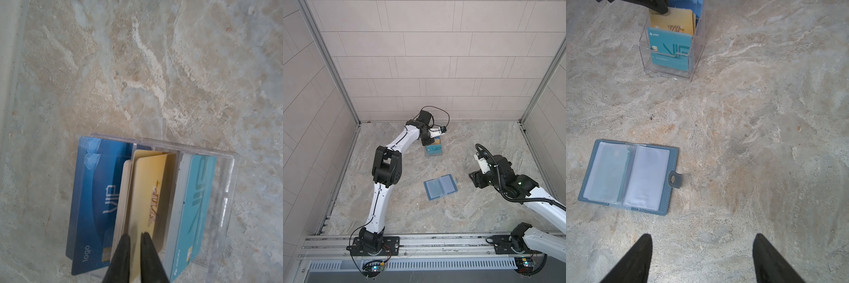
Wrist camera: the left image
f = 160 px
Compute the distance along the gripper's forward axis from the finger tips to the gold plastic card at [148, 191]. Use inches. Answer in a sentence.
The approach-axis offset between the TCP and the gold plastic card at [148, 191] is 1.1 inches.
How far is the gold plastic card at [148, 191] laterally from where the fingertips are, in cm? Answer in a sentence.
The left/right displacement of the gold plastic card at [148, 191] relative to the tool tip is 1.1 centimeters right.
